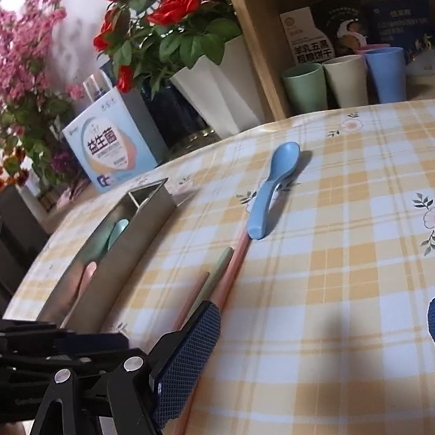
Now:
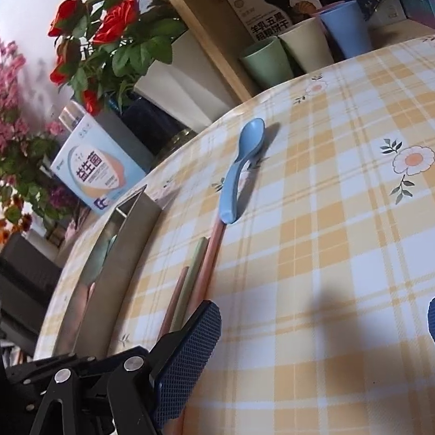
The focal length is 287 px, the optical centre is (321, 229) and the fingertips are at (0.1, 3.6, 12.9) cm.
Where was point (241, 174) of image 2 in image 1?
[273, 194]
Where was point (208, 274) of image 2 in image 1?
[229, 284]
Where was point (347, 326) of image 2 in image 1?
[373, 356]
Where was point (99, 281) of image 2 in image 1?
[101, 263]
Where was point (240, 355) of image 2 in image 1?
[259, 369]
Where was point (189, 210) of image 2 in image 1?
[208, 214]
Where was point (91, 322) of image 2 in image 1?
[87, 302]
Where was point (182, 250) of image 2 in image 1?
[199, 254]
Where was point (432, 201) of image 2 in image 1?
out of view
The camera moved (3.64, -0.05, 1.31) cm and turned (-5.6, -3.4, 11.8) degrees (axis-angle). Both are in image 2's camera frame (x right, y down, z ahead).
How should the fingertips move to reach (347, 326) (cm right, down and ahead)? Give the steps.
Same point in image 1: (373, 356)
Lens distortion: too large to triangulate
Depth by eye ≈ 13.5 cm
Right of the camera ≈ 1.3 cm
Down from the camera ≈ 4.8 cm
Offset = (right, down, depth) − fingertips = (1.3, 4.8, 13.5) − (0.1, 3.6, 12.9) = (1.2, 1.2, 0.6) cm
Would closing now pinch that exact spot? maybe
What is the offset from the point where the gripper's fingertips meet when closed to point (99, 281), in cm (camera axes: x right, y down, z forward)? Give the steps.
Same point in image 1: (101, 263)
Lens distortion: too large to triangulate
Depth by eye ≈ 22.7 cm
Right of the camera ≈ -23.0 cm
Down from the camera ≈ 5.5 cm
Offset = (right, down, depth) − fingertips = (-23.0, 5.5, 22.7) − (0.1, 3.6, 12.9) = (-23.1, 1.9, 9.8) cm
Would closing now pinch that exact spot? no
